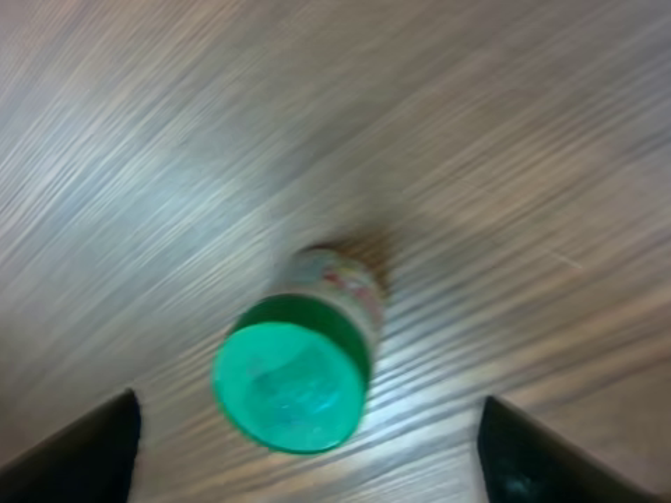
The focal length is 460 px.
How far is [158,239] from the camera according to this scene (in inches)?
10.54

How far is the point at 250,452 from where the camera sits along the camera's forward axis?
1.029 ft

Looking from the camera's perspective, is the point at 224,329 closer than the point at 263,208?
No

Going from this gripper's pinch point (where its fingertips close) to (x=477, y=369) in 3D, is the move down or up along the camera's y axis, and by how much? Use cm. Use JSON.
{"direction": "down", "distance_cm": 3.1}

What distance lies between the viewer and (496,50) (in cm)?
20.1

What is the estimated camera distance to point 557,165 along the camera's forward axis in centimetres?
21.2

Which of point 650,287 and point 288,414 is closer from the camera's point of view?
point 288,414

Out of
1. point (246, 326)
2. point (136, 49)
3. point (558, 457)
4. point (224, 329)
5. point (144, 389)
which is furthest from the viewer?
point (144, 389)

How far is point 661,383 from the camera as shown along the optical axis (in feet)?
0.785

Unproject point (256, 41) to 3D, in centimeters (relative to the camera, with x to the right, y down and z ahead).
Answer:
(-3.9, -10.2, 21.8)

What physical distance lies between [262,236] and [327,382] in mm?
105

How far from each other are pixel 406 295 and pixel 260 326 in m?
0.100

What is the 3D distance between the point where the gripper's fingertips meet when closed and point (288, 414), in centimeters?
9.6

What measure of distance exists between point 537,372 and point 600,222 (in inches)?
3.41

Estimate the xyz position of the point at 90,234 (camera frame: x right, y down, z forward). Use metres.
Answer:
(-0.155, -0.011, 0.277)

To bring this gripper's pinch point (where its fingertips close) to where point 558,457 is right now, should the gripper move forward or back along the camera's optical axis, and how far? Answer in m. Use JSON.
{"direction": "back", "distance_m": 0.026}

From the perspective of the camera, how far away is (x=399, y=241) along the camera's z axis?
239 millimetres

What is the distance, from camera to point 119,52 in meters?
0.233

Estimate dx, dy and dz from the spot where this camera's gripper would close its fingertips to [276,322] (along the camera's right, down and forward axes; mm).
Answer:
(-17, -7, 80)

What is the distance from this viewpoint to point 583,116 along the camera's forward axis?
8.02 inches

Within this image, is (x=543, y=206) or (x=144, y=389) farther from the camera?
(x=144, y=389)

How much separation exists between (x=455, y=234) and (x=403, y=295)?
1.72 inches

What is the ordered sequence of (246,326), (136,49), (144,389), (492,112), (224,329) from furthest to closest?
(144,389)
(224,329)
(136,49)
(492,112)
(246,326)

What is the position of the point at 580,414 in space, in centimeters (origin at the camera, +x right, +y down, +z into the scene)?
(13.3, 8.9, 25.4)

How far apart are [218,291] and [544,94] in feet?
0.655

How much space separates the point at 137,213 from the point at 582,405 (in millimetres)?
274

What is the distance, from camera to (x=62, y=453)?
64 mm
